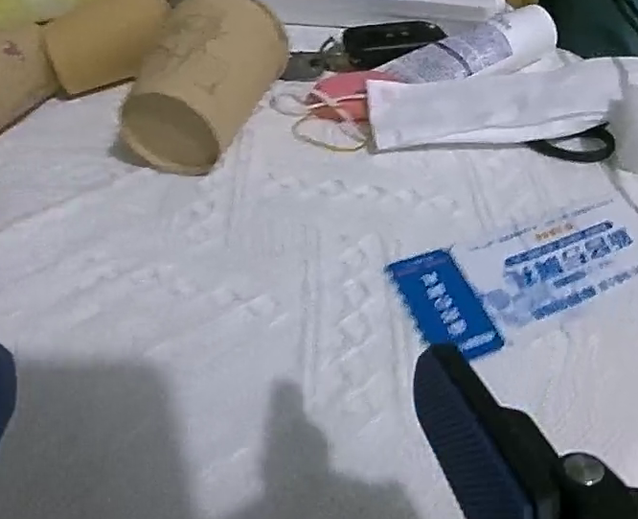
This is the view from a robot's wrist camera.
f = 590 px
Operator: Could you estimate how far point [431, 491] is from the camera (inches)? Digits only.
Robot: 6.9
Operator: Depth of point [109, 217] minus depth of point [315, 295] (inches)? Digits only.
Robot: 1.6
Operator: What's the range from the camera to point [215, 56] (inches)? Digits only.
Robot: 10.7
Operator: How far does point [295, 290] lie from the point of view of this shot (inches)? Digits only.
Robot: 9.3
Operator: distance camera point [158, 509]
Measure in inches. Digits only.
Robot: 6.8
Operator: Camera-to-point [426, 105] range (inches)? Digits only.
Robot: 11.8
